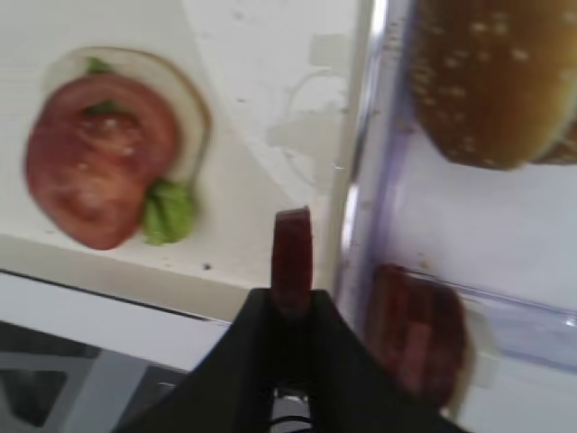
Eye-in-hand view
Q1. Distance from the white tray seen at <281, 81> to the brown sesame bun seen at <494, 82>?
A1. Close to 0.115 meters.

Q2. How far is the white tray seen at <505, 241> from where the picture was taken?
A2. Somewhere near 0.221 meters.

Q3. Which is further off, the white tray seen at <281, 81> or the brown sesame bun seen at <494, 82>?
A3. The white tray is farther.

